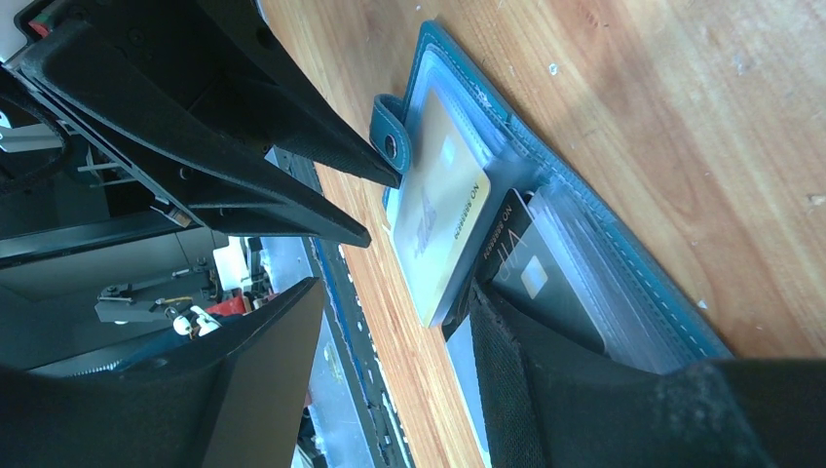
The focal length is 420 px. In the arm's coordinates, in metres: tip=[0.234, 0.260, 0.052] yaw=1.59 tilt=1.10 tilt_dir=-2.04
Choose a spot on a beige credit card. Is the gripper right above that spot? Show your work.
Beige credit card: at (445, 184)
Going straight down, the gripper lands at: (446, 270)
Gap right in the image: about -0.006 m
Gap up in the image: about 0.032 m
Image right, in the arm's axes = (cos(yaw), sin(yaw)) = (cos(1.59), sin(1.59)) = (-0.019, 1.000)
Image up, in the arm's axes = (-sin(yaw), cos(yaw)) = (-1.000, -0.019)
Move = gap right * image right + gap up * image up = -0.006 * (-0.019, 1.000) + 0.032 * (-1.000, -0.019) = (-0.032, -0.007) m
New position = tip + move = (0.234, 0.260) + (-0.032, -0.007) = (0.202, 0.253) m
Length of the move = sqrt((-0.032)^2 + (-0.007)^2) = 0.033 m
Lined up (within 0.02 m)? 0.033 >= 0.02, so no
